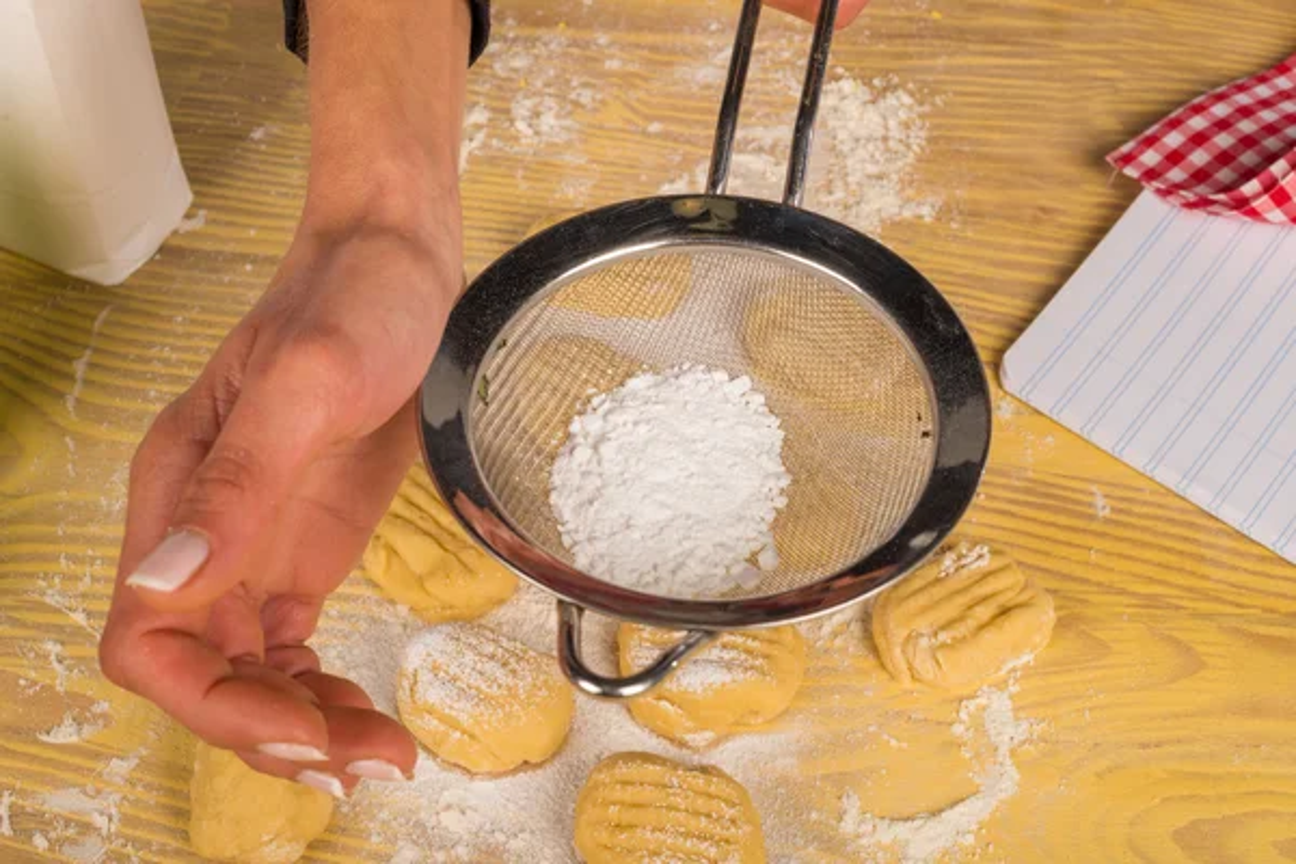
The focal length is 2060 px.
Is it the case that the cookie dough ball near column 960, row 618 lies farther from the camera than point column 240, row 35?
No

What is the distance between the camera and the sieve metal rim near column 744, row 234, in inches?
The camera is 22.1 in from the sieve metal rim near column 744, row 234.

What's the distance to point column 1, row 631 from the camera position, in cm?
It's 59.3 cm away.

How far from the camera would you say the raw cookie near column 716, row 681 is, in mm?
568 mm, roughly.

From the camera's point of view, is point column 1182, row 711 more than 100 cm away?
No

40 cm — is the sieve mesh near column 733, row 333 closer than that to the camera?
No

